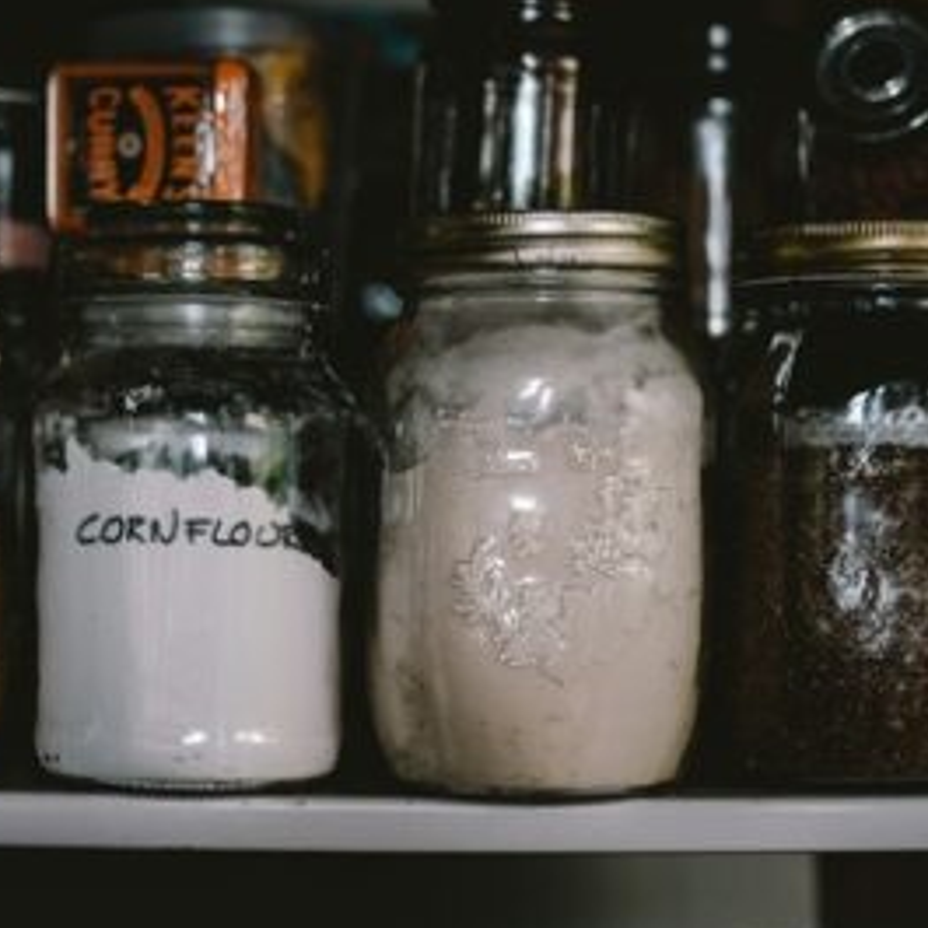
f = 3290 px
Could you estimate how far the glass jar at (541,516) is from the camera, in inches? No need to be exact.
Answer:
Its depth is about 38 inches.
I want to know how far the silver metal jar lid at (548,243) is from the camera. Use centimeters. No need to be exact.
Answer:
Looks like 99 centimeters.
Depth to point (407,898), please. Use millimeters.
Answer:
1334 millimeters or so.
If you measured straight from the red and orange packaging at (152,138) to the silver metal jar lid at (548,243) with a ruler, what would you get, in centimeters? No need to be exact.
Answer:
roughly 15 centimeters
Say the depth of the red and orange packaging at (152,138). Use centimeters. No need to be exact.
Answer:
It's 106 centimeters away.
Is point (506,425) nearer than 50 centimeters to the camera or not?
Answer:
no
